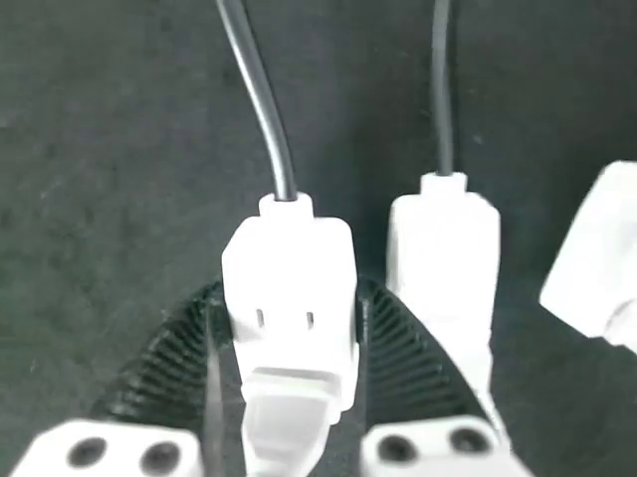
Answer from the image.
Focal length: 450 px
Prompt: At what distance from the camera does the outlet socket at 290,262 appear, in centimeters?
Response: About 11.0 centimeters from the camera.

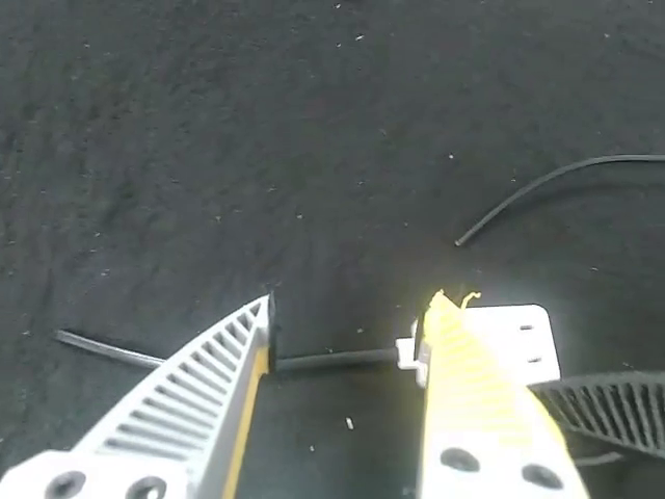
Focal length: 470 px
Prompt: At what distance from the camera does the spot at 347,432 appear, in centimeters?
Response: About 18.3 centimeters from the camera.

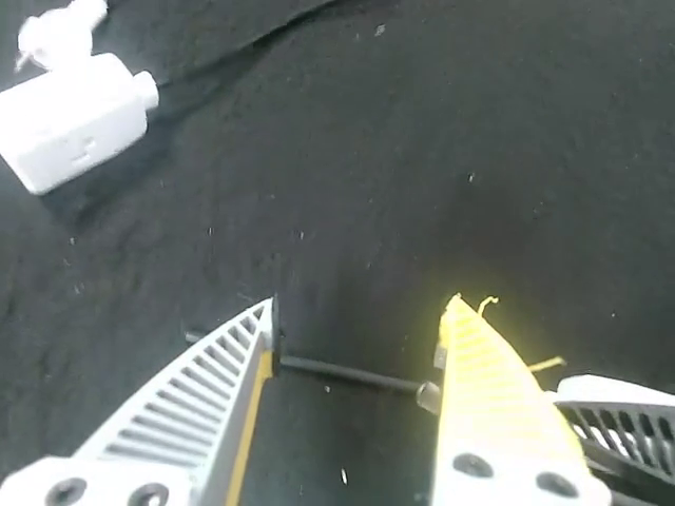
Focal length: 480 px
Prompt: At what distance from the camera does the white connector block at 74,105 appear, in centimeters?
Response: About 17.0 centimeters from the camera.

